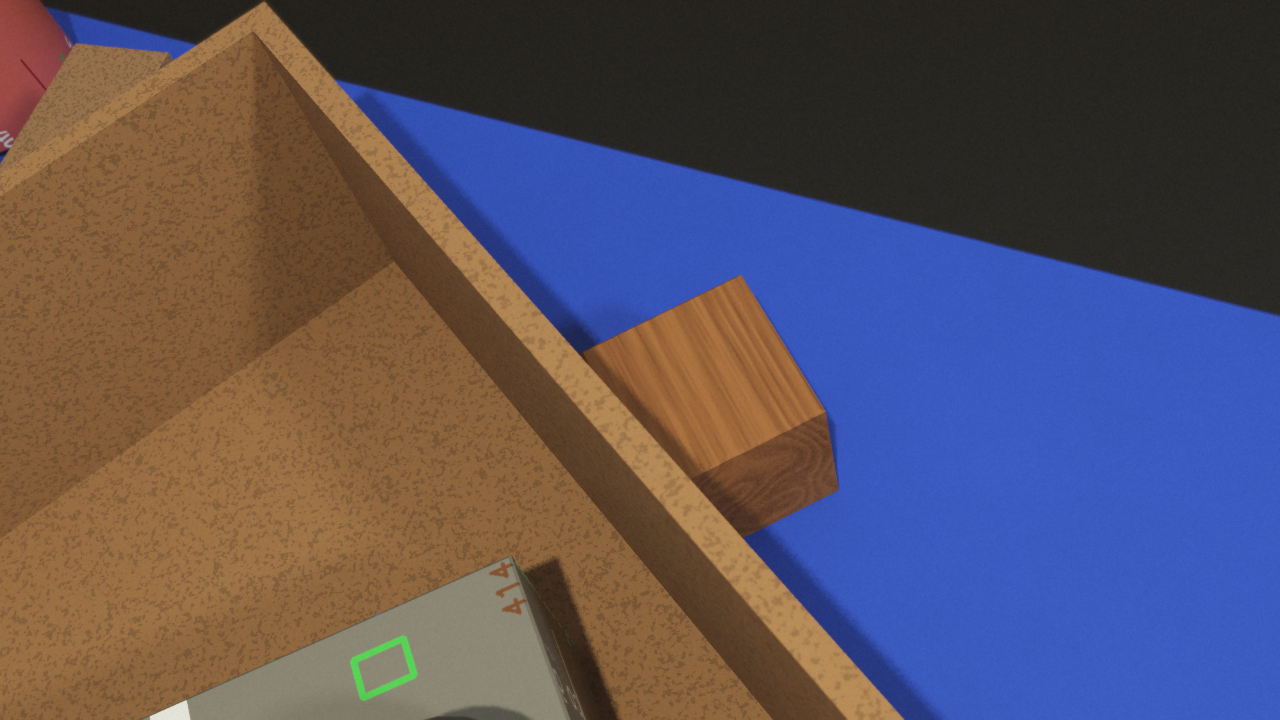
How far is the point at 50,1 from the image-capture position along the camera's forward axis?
5.395ft

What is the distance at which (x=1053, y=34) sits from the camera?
131.8 centimetres

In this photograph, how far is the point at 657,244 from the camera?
47.2 cm

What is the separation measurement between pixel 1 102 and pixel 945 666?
417mm

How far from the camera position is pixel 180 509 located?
17.75 inches

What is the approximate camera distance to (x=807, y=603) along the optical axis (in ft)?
1.298

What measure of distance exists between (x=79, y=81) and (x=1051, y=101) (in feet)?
3.324

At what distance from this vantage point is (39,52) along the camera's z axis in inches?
21.37

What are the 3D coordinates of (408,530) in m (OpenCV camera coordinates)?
(-0.073, 0.054, 0.430)

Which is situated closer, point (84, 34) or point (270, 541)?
point (270, 541)

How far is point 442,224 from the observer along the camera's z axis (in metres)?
0.338

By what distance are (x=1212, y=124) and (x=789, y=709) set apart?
1066 mm

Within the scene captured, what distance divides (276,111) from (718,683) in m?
0.215

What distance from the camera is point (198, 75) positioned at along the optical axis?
0.387m

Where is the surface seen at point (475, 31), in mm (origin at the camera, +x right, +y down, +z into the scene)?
(-179, -357, 1476)

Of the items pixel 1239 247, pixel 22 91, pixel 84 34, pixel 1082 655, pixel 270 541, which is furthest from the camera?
pixel 1239 247

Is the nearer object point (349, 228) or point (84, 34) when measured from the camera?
point (349, 228)
